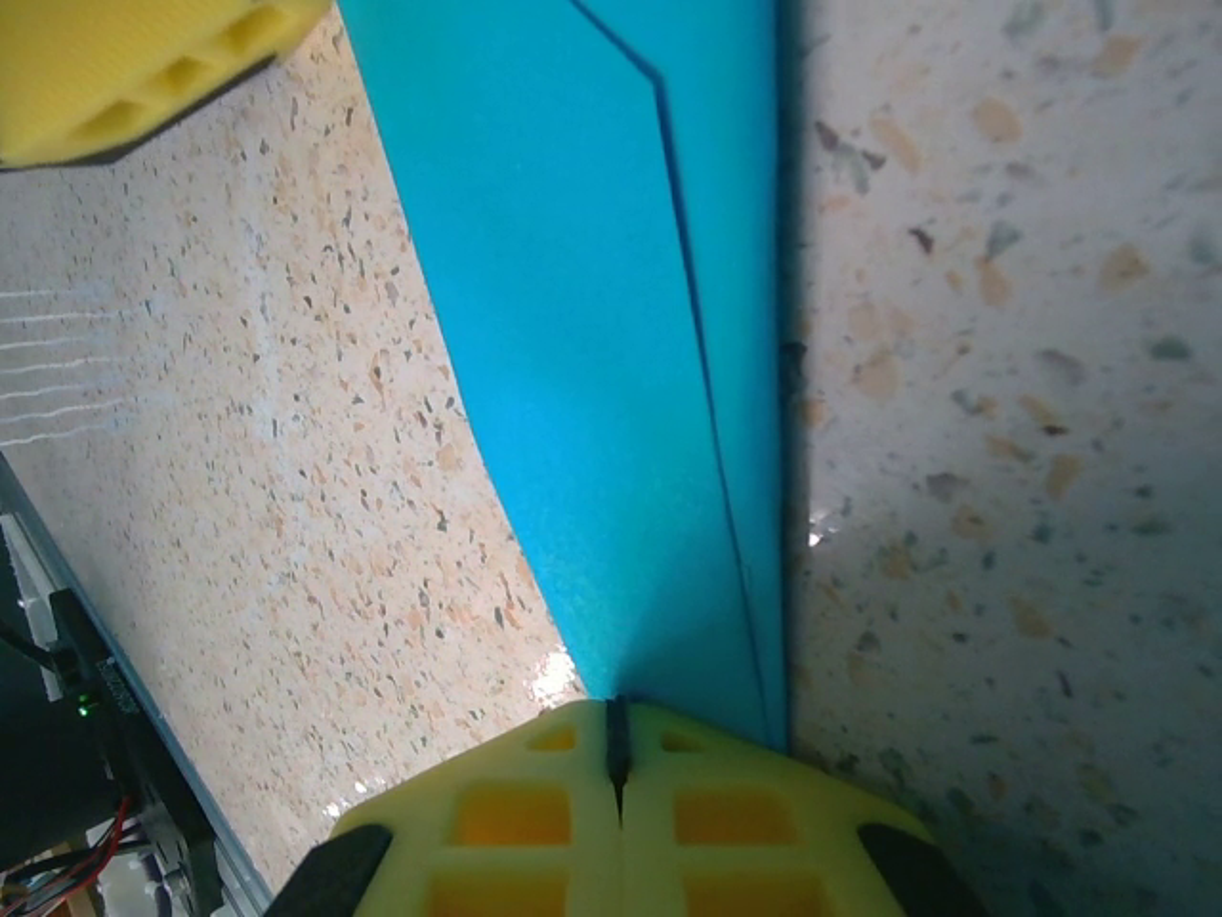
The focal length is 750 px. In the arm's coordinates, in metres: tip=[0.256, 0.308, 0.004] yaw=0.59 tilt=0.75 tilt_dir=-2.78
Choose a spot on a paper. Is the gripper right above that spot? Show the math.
Paper: at (611, 383)
Spot straight below the gripper: (636, 735)
Gap right in the picture: about 0.002 m
Gap up in the picture: about 0.047 m
Picture right, in the arm's axes = (cos(yaw), sin(yaw)) = (cos(0.59), sin(0.59)) = (0.831, 0.556)
Picture up, in the arm's axes = (-sin(yaw), cos(yaw)) = (-0.556, 0.831)
Move = gap right * picture right + gap up * picture up = 0.002 * (0.831, 0.556) + 0.047 * (-0.556, 0.831) = (-0.024, 0.040) m
Target = tip + move = (0.256, 0.308) + (-0.024, 0.040) = (0.232, 0.348) m
Distance to move = sqrt((-0.024)^2 + 0.040^2) = 0.047 m
Lined up (within 0.02 m)? 0.047 >= 0.02, so no
